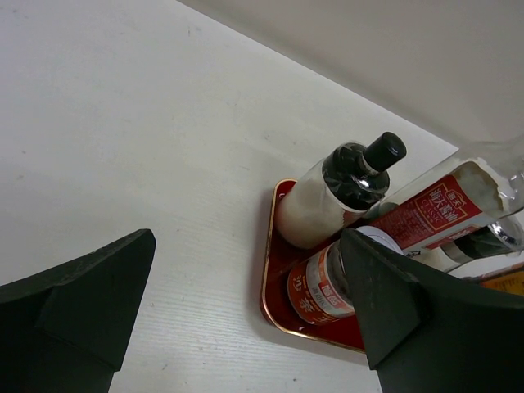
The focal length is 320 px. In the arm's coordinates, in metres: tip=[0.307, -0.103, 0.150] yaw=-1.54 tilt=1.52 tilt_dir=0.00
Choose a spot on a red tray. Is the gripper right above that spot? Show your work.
Red tray: at (341, 333)
Where the gripper would land: (167, 314)
Error right in the picture ≈ 0.168 m
Error up in the picture ≈ 0.002 m
Picture right, in the arm's axes = (cos(yaw), sin(yaw)) = (cos(-1.54), sin(-1.54)) = (0.031, -1.000)
Picture up, in the arm's axes = (-sin(yaw), cos(yaw)) = (1.000, 0.031)
Move = error right × picture right + error up × picture up = 0.168 × (0.031, -1.000) + 0.002 × (1.000, 0.031) = (0.007, -0.168) m
New position = tip + move = (0.307, -0.103) + (0.007, -0.168) = (0.314, -0.271) m
Distance to move = √(0.007² + (-0.168)²) = 0.168 m
Lined up (within 0.02 m)? 0.168 ≥ 0.02, so no
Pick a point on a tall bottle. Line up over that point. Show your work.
Tall bottle: at (473, 188)
Where the gripper would land: (167, 314)
Error right in the picture ≈ 0.175 m
Error up in the picture ≈ 0.072 m
Picture right, in the arm's axes = (cos(yaw), sin(yaw)) = (cos(-1.54), sin(-1.54)) = (0.031, -1.000)
Picture up, in the arm's axes = (-sin(yaw), cos(yaw)) = (1.000, 0.031)
Move = error right × picture right + error up × picture up = 0.175 × (0.031, -1.000) + 0.072 × (1.000, 0.031) = (0.077, -0.173) m
New position = tip + move = (0.307, -0.103) + (0.077, -0.173) = (0.384, -0.276) m
Distance to move = √(0.077² + (-0.173)²) = 0.189 m
Lined up before moving (within 0.02 m)? 0.189 ≥ 0.02, so no
